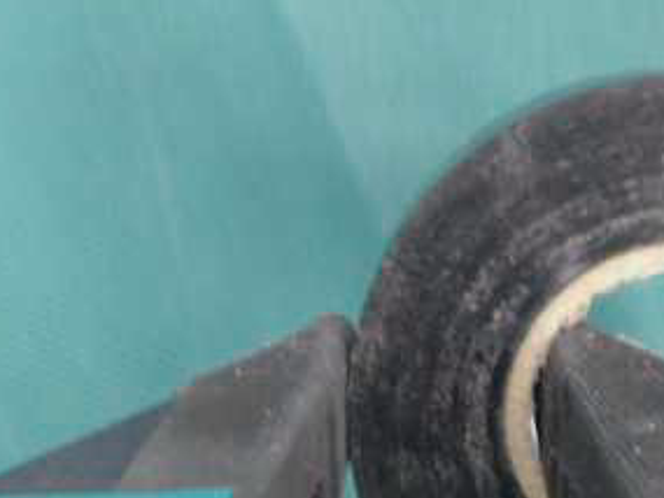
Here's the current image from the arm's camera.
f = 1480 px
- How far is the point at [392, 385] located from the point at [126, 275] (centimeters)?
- 9.1 centimeters
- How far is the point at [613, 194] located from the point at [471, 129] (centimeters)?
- 8.3 centimeters
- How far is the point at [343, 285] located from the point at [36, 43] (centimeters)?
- 5.8 centimeters
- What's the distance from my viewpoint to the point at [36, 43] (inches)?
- 8.8 inches
